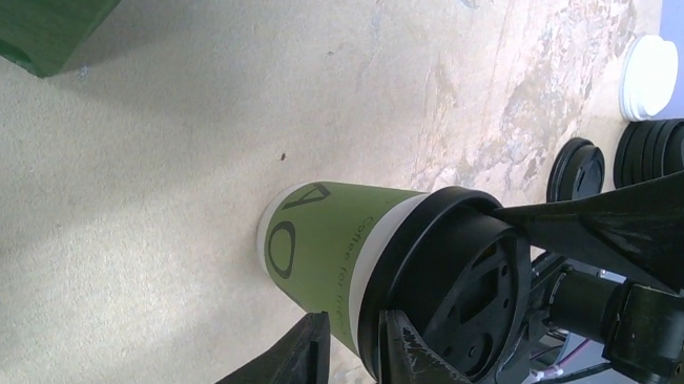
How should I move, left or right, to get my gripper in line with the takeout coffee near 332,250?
left

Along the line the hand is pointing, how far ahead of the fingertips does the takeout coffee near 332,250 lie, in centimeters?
3.6 cm

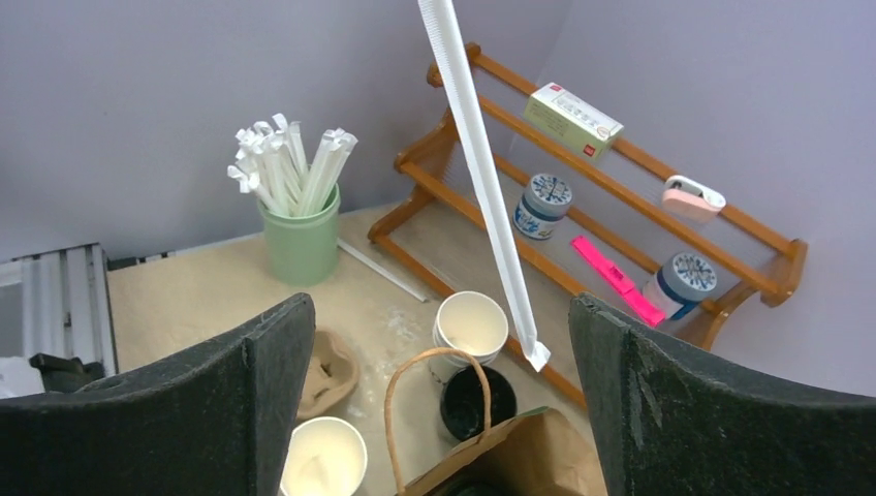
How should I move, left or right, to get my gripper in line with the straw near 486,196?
right

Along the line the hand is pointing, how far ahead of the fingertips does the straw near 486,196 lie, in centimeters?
6.1 cm

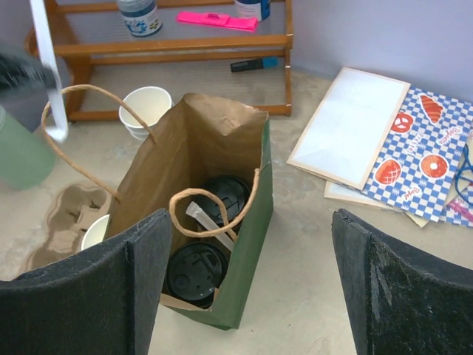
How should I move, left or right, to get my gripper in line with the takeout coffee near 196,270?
left

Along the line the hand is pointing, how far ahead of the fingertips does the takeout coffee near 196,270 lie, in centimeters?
8.8 cm

